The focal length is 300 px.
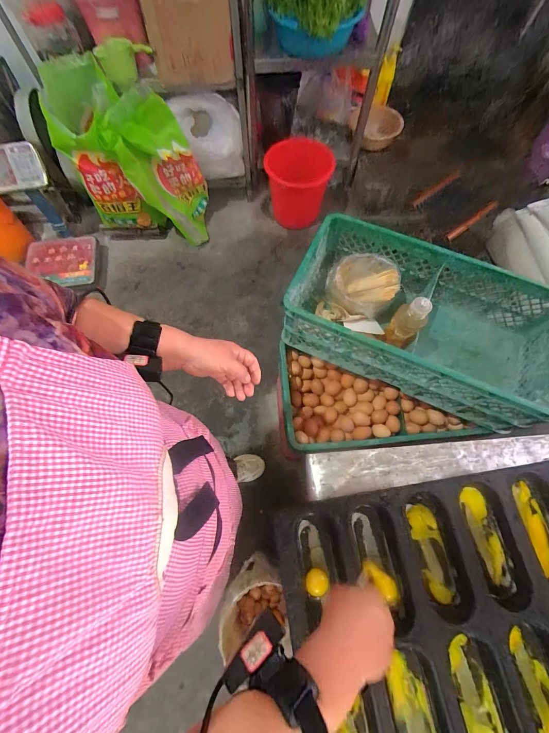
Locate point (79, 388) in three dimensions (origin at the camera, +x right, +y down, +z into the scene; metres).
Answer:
(-0.154, 0.017, 0.239)

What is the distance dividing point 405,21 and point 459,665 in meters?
2.488

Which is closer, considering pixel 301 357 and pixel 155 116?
pixel 301 357

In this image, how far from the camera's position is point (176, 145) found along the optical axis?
1.275 metres

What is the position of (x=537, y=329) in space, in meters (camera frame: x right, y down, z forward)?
(0.701, -0.098, 0.806)

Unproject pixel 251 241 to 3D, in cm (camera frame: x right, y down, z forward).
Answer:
(-13.3, -70.7, 171.5)

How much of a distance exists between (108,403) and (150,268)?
1.506 meters

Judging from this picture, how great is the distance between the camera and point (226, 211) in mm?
1697

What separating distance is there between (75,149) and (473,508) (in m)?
1.565

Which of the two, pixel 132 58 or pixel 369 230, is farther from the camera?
pixel 132 58

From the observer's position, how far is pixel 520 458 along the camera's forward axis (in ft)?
1.903

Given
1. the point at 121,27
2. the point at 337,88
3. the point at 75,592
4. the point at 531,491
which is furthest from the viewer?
the point at 337,88

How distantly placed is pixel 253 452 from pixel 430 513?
87.5cm

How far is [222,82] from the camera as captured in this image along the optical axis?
1.203 m

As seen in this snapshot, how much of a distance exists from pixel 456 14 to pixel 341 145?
90.9 centimetres

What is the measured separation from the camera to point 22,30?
3.516ft

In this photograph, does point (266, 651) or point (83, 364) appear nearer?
point (83, 364)

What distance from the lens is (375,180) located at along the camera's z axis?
1638 mm

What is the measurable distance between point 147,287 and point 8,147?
27.74 inches

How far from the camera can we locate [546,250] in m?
1.452

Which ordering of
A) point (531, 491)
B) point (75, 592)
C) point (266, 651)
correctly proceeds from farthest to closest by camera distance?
point (531, 491) > point (266, 651) > point (75, 592)

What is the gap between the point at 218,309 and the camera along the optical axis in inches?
61.54

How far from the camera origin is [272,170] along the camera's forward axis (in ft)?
4.744
